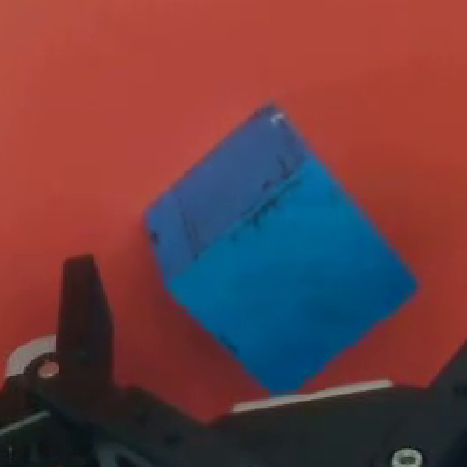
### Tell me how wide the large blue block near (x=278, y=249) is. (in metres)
about 0.049 metres

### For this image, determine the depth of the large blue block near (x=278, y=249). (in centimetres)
about 26.6 centimetres

